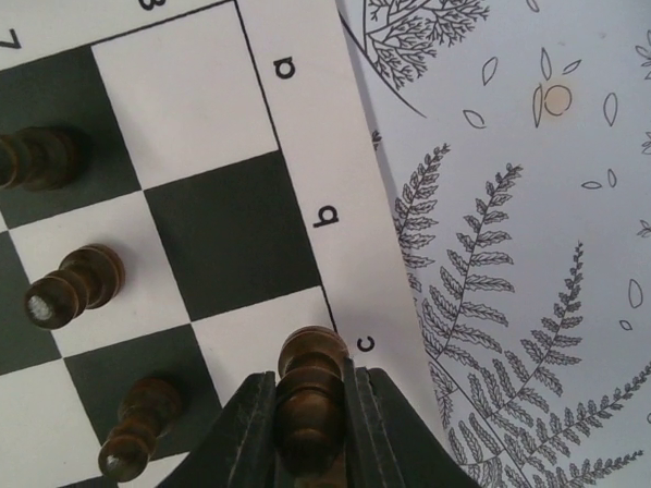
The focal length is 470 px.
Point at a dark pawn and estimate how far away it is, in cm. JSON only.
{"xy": [77, 287], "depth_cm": 10.3}
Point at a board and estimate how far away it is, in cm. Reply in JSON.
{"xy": [180, 62], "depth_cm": 11.3}
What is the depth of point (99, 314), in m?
0.12
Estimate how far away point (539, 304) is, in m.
0.13
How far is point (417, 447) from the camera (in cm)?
6.2
